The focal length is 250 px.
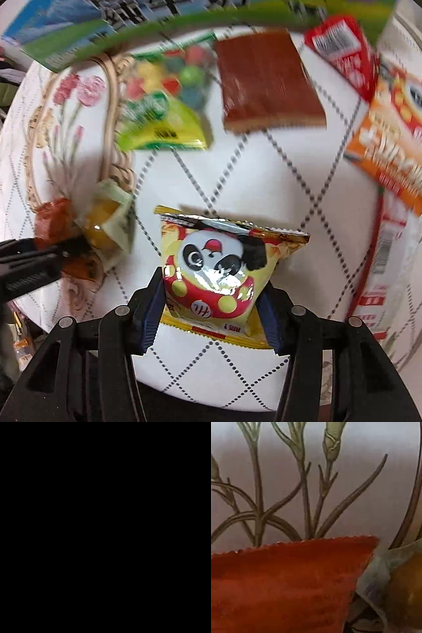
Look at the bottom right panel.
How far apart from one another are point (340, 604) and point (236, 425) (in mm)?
74

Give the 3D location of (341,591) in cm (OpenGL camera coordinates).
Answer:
(0.8, -2.0, -7.6)

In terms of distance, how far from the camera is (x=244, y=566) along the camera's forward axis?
0.220ft

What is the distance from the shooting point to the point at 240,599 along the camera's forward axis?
0.07m

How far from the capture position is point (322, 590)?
0.07 m

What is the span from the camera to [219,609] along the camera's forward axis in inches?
2.65

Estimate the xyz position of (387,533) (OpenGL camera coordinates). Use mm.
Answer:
(33, -3, -111)

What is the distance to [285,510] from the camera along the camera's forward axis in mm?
96

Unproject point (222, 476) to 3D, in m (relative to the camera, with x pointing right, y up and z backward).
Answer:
(-0.034, 0.020, -0.084)

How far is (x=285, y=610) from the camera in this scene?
0.07m

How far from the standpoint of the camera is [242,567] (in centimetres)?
6.7

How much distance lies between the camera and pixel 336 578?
0.07 m

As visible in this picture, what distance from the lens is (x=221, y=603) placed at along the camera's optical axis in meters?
0.07

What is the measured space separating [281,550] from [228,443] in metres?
0.05

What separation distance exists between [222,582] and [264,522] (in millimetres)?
33

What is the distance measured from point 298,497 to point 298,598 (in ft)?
0.14

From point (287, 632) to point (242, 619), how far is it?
0.050 feet

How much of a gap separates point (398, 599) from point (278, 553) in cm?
6.3
